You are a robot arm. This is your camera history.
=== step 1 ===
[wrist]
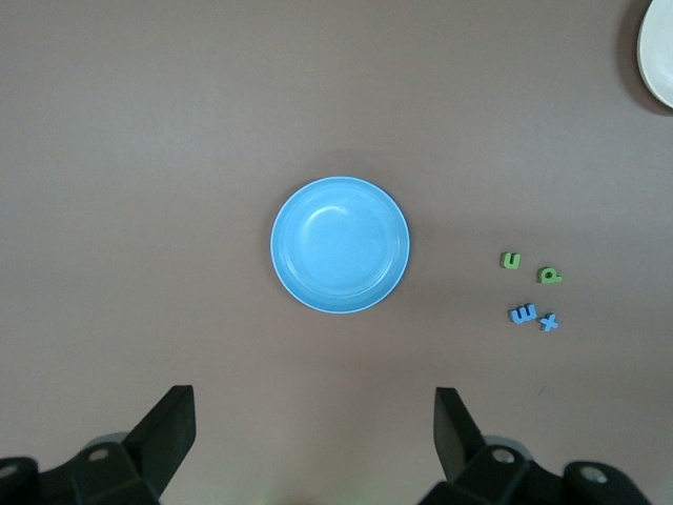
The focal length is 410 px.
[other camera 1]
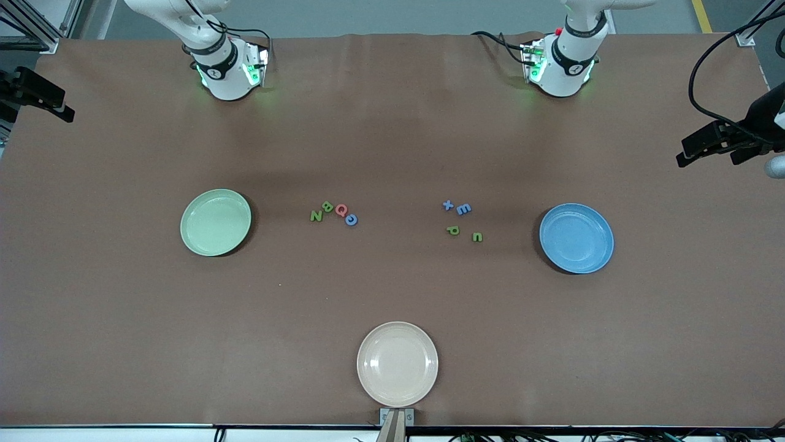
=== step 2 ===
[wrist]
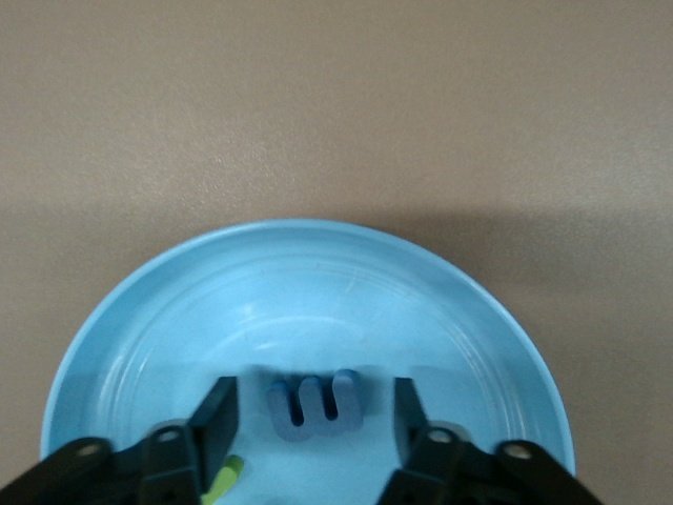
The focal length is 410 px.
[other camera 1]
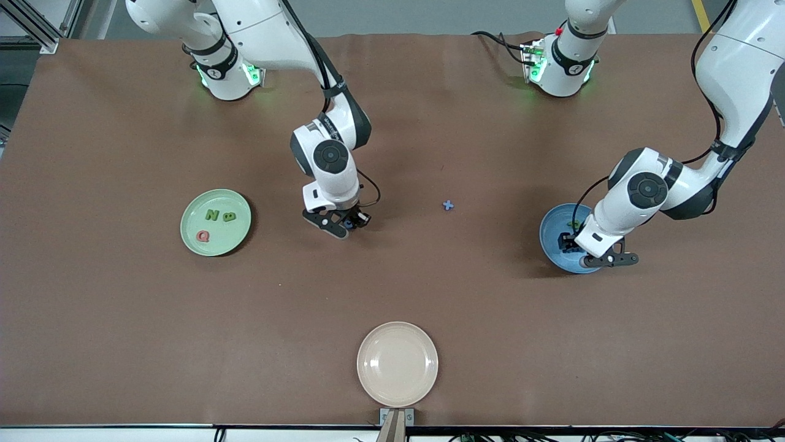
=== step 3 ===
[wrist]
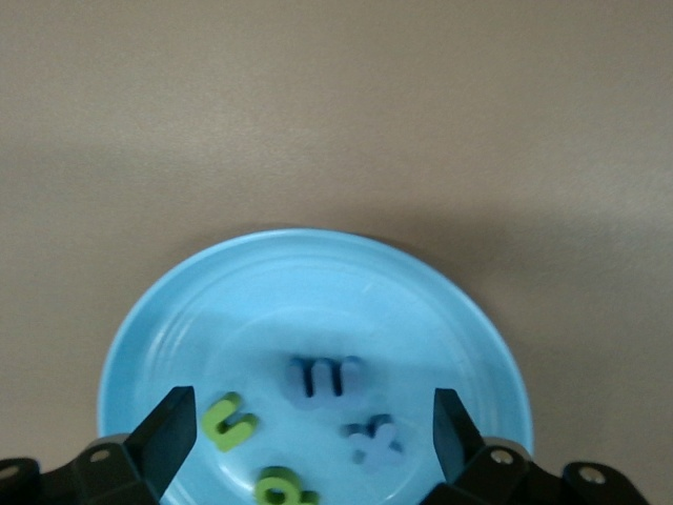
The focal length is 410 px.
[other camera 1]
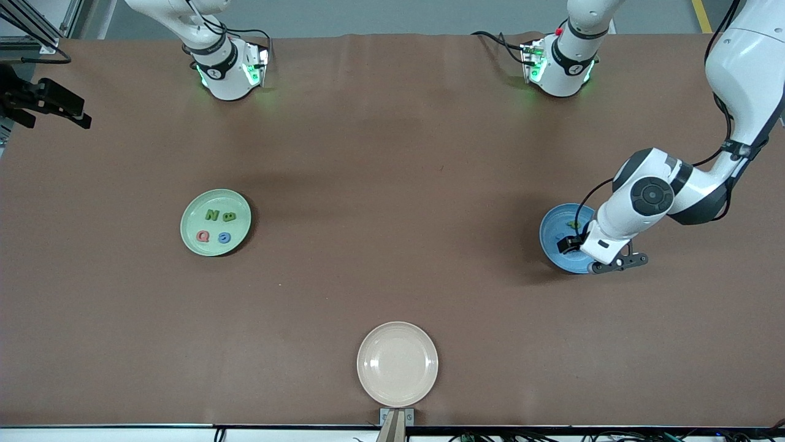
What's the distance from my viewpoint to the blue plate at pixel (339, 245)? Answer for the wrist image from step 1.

About 60.8 cm

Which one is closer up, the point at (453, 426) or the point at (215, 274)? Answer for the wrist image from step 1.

The point at (453, 426)

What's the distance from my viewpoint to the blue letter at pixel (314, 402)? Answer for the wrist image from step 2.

About 16.1 cm

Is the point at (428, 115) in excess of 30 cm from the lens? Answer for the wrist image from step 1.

Yes

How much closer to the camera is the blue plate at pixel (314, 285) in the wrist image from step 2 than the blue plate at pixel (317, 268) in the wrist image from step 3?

2.7 cm

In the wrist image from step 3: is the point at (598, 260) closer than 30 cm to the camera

Yes

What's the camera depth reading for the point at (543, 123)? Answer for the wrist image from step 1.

About 59.0 cm

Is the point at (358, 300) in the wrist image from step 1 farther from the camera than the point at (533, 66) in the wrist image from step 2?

Yes

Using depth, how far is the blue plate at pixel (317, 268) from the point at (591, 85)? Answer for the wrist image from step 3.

About 14.7 cm

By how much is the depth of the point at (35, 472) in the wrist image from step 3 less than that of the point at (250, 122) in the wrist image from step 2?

6.6 cm

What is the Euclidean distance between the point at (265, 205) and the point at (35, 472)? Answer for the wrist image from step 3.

About 13.2 cm

